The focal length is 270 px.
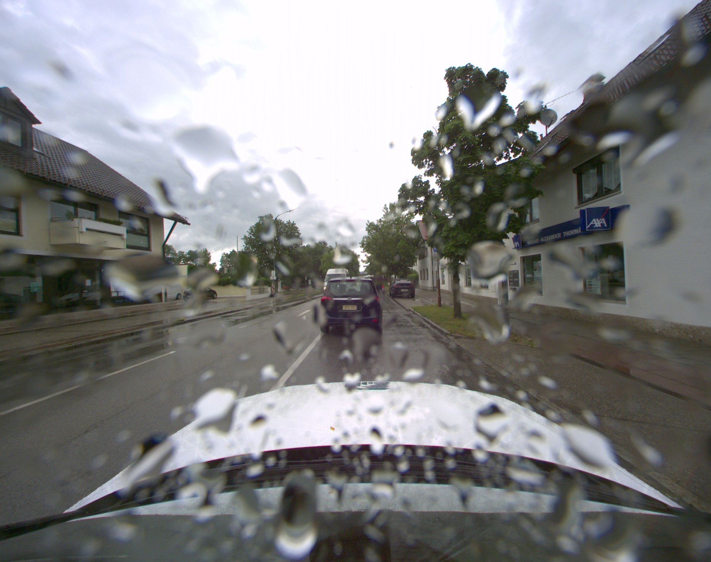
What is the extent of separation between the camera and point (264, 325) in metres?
9.93

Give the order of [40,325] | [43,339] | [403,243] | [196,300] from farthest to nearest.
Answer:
[403,243]
[196,300]
[40,325]
[43,339]

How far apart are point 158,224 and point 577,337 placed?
23.3 m

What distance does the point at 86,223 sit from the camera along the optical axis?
13.1m

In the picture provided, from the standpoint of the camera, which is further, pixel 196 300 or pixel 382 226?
pixel 382 226

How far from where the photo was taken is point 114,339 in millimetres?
8964

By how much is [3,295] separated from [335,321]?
83.2 feet

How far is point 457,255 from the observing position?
8.81 metres

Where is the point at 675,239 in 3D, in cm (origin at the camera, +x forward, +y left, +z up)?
(570, -691, 89)

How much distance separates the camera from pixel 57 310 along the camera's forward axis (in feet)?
42.7

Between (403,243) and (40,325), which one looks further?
(403,243)

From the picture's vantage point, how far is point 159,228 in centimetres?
1921

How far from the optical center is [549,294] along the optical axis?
10110 millimetres

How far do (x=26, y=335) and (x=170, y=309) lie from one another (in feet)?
25.3

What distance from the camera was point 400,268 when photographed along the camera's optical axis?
113 feet

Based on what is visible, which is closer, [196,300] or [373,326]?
[373,326]

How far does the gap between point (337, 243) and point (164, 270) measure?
4470 cm

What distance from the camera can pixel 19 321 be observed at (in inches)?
429

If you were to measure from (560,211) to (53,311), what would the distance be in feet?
70.5

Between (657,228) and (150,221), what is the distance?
24094 mm

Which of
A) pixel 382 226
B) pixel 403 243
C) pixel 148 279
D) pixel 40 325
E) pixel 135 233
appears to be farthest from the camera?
pixel 382 226

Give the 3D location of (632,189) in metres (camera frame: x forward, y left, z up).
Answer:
(6.58, -6.89, 2.25)

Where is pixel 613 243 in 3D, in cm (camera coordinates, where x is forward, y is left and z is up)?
(732, -711, 101)
